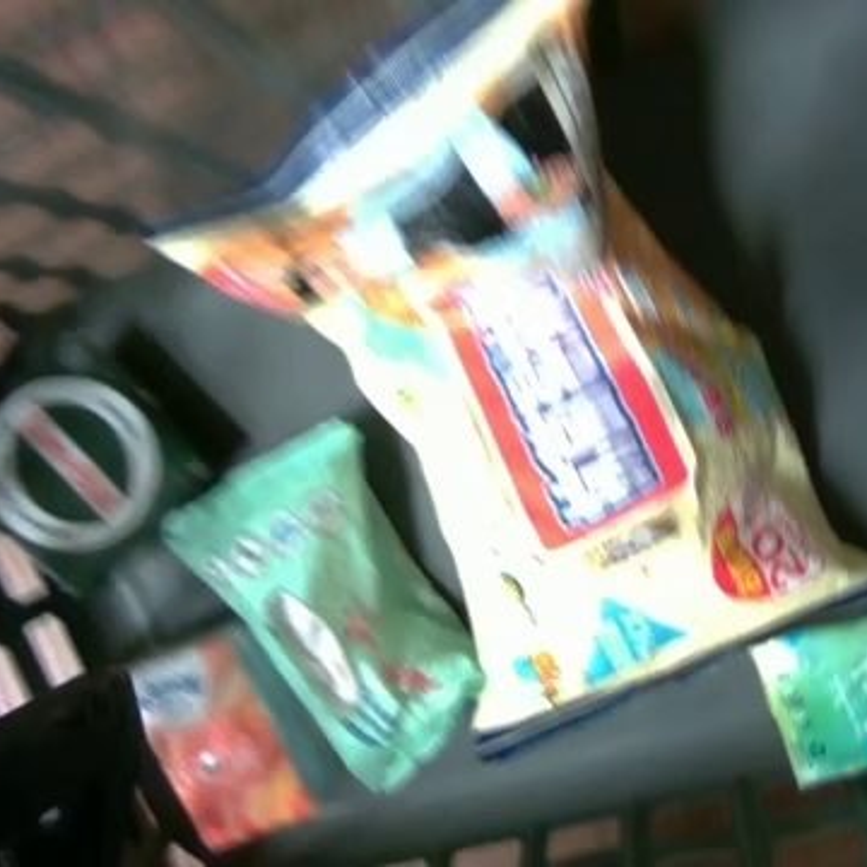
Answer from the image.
1. Does the teal wipes pack at <285, 538> lie on the left-hand or right-hand side of the gripper?
Left.
2. Along the approach vector, what's the offset from the TCP to the teal wipes pack at <285, 538>?
138 mm.
